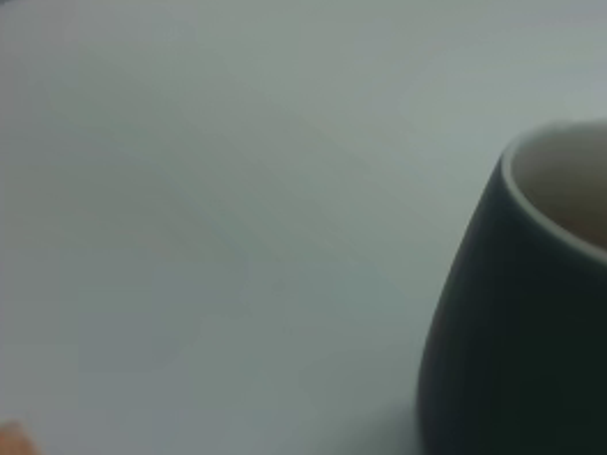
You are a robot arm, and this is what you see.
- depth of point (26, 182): 44.8 centimeters.
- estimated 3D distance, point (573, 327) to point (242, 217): 17.3 centimeters.
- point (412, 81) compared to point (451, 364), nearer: Point (451, 364).
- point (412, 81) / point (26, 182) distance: 17.9 centimeters.
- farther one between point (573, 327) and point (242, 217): Point (242, 217).
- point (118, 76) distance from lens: 52.4 centimeters.
